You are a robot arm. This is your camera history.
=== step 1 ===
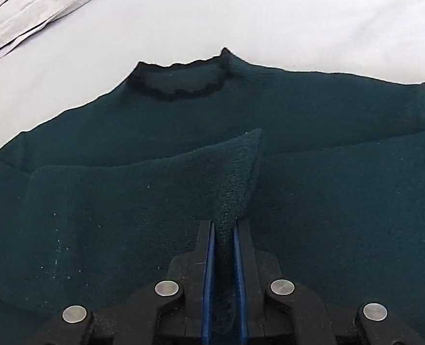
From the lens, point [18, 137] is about 31cm away.
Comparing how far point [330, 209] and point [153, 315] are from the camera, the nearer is point [153, 315].
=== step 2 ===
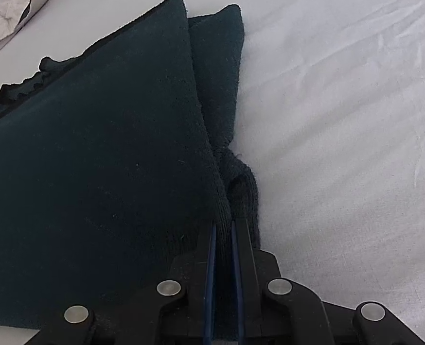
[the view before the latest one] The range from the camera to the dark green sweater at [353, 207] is 16cm.
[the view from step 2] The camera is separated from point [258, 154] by 16cm.
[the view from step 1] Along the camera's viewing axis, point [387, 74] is 22cm out.
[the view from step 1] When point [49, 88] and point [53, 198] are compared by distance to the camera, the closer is point [53, 198].
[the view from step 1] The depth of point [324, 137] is 19cm.
